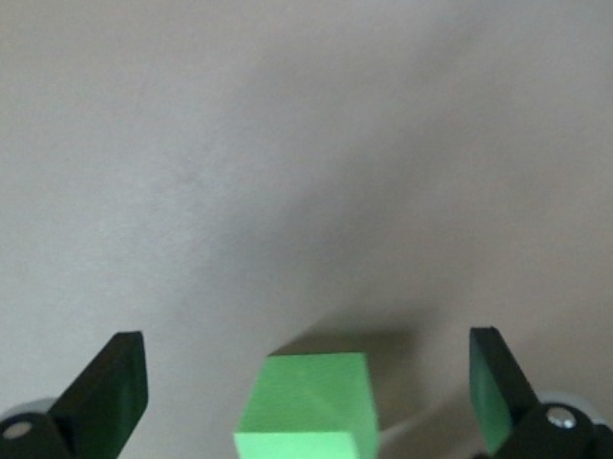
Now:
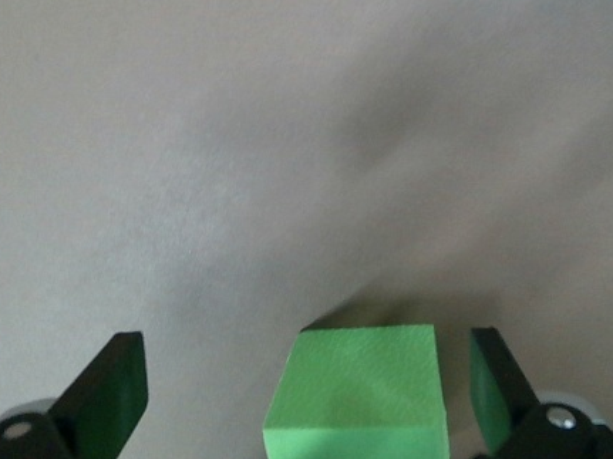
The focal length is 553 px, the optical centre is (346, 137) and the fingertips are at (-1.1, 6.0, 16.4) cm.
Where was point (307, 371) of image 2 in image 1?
[271, 388]
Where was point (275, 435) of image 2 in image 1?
[244, 438]
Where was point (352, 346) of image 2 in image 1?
[304, 368]
